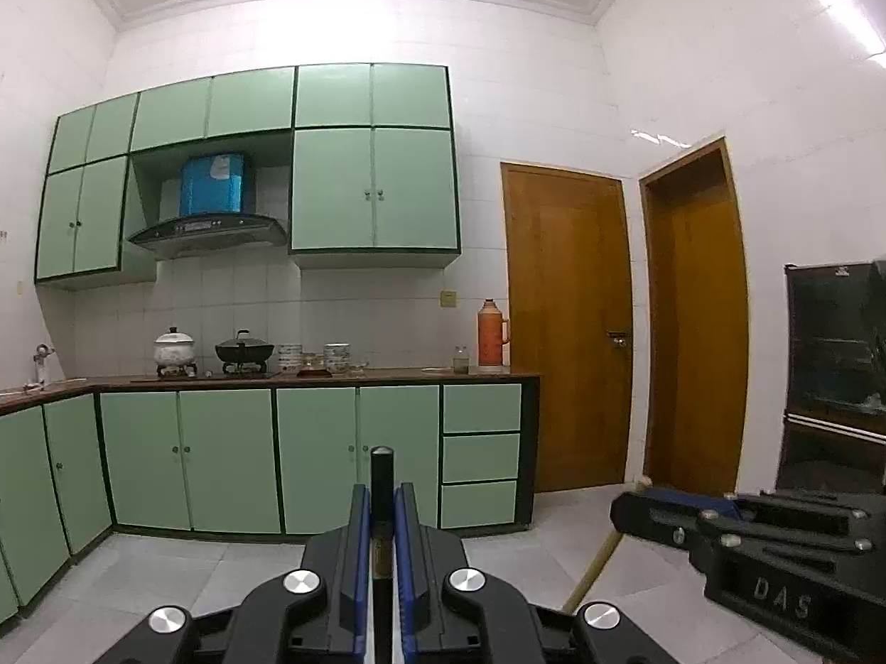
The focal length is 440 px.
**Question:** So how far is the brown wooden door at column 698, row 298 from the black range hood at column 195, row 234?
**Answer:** About 282.8 cm apart.

